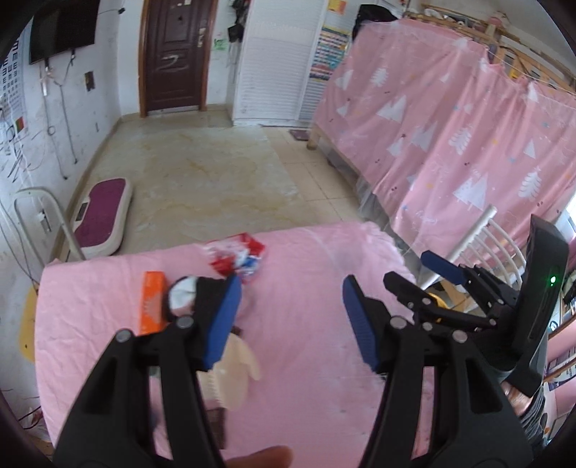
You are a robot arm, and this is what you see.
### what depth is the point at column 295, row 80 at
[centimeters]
Roughly 207.2 cm

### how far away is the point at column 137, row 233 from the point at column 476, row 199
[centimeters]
Roughly 195.6 cm

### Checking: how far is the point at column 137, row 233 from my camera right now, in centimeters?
Roughly 109.5 cm

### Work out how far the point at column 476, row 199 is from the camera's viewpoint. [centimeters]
Roughly 89.4 cm

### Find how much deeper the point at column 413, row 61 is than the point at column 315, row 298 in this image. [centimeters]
Roughly 75.7 cm

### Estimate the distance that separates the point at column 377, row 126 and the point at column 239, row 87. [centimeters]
Roughly 148.7 cm

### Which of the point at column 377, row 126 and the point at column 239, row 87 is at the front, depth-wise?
The point at column 377, row 126

